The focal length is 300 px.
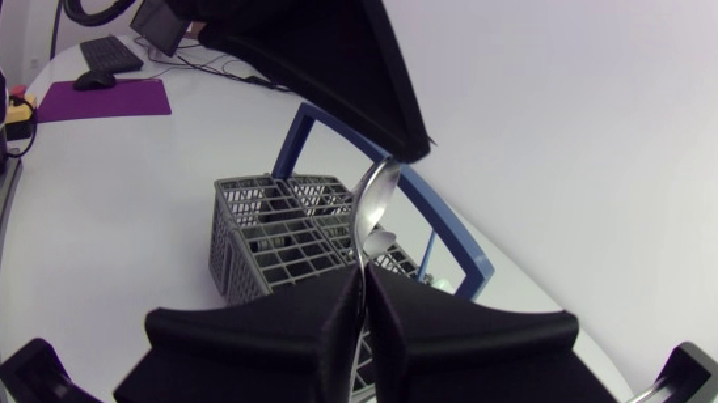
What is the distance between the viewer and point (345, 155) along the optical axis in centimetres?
72.1

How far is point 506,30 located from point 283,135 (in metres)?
0.60

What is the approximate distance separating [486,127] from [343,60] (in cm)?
65.7

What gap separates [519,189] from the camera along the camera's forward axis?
61.6 cm

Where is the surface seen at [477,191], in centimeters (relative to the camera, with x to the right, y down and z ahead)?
(29.0, -2.3, 69.0)

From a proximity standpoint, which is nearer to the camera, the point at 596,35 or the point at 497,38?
the point at 596,35

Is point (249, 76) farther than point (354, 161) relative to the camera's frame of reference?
Yes

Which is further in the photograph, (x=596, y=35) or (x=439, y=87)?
(x=439, y=87)

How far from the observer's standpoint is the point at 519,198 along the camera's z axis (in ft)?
2.03

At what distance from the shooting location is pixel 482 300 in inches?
18.38

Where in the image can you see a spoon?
[377, 196]

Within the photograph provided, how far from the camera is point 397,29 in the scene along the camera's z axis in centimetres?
77.2

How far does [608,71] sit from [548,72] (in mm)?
149

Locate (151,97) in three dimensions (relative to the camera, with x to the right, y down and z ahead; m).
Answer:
(-0.502, -0.244, 0.556)

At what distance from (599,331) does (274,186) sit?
2.490 ft

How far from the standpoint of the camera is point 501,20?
0.56 meters

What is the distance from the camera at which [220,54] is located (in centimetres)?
107.6

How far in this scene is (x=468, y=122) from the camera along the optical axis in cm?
68.1
